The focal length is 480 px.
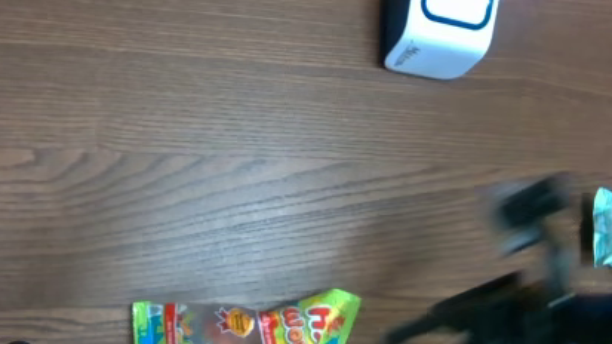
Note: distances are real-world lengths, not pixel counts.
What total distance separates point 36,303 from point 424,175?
1.175 feet

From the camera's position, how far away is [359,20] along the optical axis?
1.617ft

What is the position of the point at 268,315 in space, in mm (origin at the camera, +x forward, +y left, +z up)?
(375, 30, -113)

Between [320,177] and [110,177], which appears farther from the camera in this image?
[320,177]

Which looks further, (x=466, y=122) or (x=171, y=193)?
(x=466, y=122)

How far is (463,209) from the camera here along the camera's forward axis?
19.11 inches

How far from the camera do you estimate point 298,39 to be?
467 mm

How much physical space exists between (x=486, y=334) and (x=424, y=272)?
0.196 metres

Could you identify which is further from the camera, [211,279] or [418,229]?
[418,229]

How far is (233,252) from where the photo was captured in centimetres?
40.3

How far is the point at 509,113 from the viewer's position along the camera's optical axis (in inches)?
20.85

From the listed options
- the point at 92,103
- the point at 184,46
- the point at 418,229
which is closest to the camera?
the point at 92,103

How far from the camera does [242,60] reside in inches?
17.46

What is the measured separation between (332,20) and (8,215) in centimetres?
33.7

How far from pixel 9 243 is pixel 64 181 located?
6.1 cm

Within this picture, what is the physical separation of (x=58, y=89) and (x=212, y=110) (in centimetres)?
12.6

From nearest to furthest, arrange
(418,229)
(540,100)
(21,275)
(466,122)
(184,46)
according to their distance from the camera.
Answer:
1. (21,275)
2. (184,46)
3. (418,229)
4. (466,122)
5. (540,100)

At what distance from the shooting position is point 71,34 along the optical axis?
40.0 cm

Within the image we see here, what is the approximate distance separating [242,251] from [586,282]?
0.374 meters

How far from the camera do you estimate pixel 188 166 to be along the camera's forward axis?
40.7 cm

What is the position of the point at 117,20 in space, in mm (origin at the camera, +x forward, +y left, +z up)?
(415, 162, 131)

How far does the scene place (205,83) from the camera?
1.402 feet

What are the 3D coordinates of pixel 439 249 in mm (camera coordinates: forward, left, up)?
(467, -129, -76)
